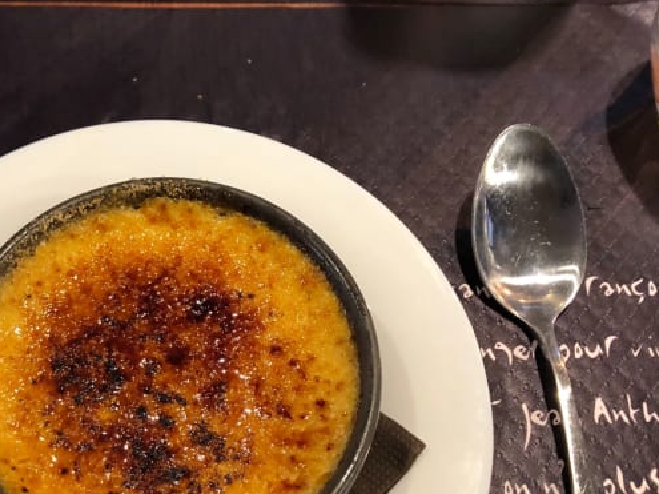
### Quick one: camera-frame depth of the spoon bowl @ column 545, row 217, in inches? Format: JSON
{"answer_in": 15.1}

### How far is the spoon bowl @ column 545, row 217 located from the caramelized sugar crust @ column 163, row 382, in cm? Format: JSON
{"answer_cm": 14.6}

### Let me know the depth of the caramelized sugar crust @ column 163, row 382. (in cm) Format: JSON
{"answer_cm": 32.4}

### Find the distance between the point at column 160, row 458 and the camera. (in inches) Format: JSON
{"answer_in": 12.3}

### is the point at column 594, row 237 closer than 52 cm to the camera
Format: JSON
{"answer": true}

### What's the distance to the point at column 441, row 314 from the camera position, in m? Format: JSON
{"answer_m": 0.340}

